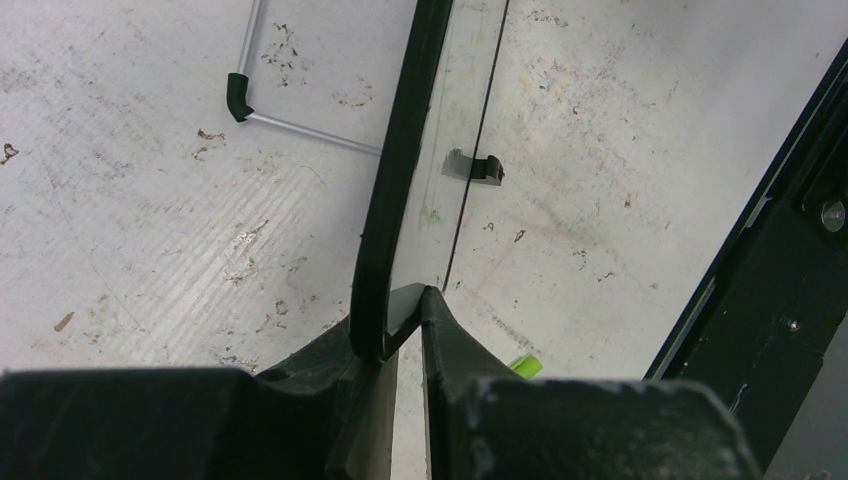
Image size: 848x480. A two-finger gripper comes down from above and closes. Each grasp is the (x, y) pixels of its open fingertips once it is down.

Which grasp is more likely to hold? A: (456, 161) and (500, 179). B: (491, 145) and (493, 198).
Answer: B

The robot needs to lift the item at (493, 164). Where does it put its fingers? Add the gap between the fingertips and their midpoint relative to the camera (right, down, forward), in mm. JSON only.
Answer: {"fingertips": [[483, 201], [493, 144]], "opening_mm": 39, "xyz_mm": [45, -49, 290]}

